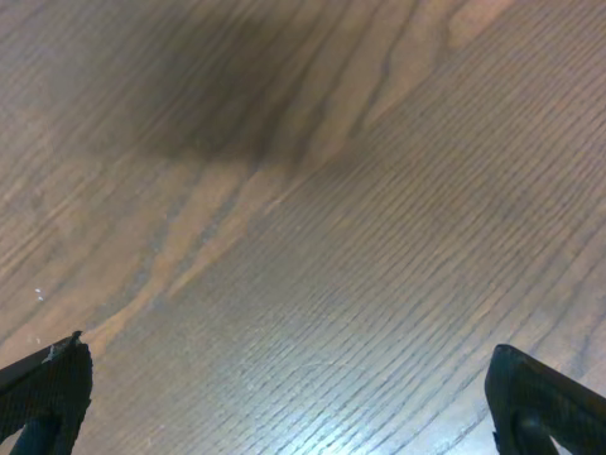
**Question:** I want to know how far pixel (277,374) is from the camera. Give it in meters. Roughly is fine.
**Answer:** Approx. 0.23 m.

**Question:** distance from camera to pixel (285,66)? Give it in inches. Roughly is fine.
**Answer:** Approx. 10 in.

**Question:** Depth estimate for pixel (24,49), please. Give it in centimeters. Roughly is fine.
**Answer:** Approx. 25 cm.

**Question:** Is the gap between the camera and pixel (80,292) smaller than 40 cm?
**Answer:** Yes.

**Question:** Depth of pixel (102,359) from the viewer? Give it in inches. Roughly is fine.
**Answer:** Approx. 9 in.

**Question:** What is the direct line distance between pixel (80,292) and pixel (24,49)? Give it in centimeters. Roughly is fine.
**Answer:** Approx. 16 cm.

